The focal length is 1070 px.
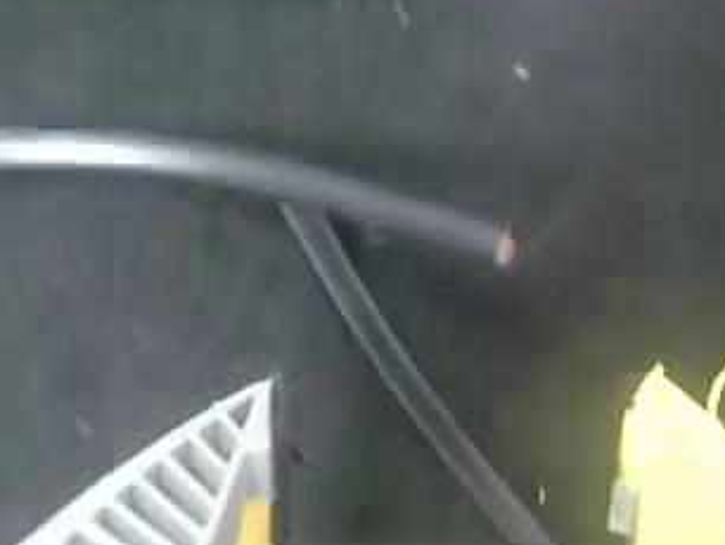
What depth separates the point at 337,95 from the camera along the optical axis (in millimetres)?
150

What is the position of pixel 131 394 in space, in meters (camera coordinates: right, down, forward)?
(-0.032, 0.017, 0.150)

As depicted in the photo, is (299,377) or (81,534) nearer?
(81,534)

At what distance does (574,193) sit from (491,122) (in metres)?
0.02

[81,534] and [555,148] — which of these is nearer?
[81,534]

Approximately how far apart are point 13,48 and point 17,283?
0.03 meters

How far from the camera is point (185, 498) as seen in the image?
110 mm

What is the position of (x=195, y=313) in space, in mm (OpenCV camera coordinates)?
(-23, 6, 150)

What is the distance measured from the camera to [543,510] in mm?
158

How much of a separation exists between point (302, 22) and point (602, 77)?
0.144 ft

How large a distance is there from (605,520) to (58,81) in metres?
0.10

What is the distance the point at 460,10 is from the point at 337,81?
0.066 ft

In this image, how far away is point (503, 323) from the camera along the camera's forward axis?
0.509 ft

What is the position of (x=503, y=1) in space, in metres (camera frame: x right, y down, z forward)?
(0.020, -0.039, 0.152)

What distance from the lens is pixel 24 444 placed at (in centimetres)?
14.9

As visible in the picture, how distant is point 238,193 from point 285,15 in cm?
2.5

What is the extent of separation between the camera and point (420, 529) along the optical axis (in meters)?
0.16

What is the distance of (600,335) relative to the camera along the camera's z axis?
15.7 centimetres

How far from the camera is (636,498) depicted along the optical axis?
0.11m

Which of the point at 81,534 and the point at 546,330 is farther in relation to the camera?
the point at 546,330

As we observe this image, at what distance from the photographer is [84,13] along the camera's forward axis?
146 mm
